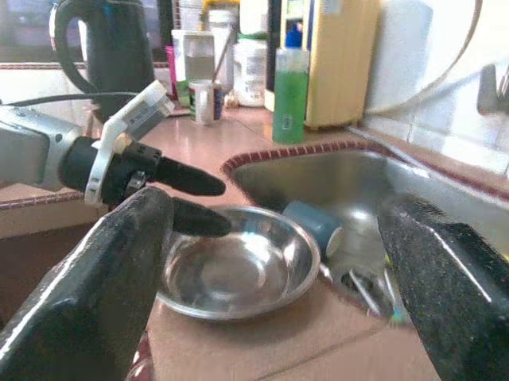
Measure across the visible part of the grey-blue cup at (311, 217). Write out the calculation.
Actual size: about 10.1 cm
Edges: (297, 201), (338, 246)
Apparent size = sqrt((338 - 297)^2 + (246 - 201)^2) = 61 px
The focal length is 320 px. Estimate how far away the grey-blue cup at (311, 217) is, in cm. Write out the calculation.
Depth = focal length * actual size / apparent size = 320 * 10.1 / 61 = 53.0 cm
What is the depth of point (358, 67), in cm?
64.3
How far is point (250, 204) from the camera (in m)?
0.390
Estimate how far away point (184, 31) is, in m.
0.841
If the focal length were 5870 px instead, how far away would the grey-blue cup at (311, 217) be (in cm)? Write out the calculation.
Depth = focal length * actual size / apparent size = 5870 * 10.1 / 61 = 971.9 cm
